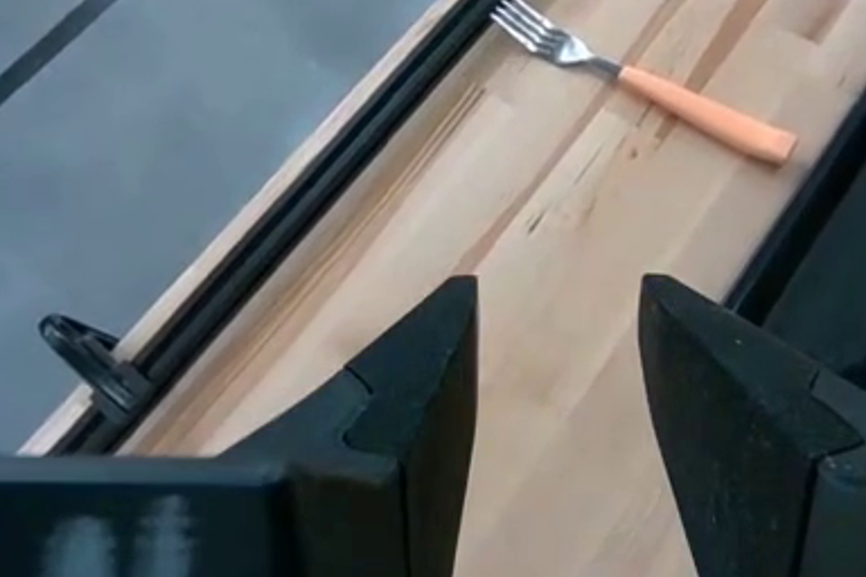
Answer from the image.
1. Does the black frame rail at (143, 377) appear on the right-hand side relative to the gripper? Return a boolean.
false
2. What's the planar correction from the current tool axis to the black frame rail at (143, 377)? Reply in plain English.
The in-plane displacement from the gripper axis to the black frame rail at (143, 377) amounts to 0.198 meters left and 0.169 meters down.
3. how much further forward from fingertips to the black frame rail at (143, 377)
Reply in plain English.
Along the gripper's pointing direction, the black frame rail at (143, 377) lies ahead of the fingertips by 0.225 meters.
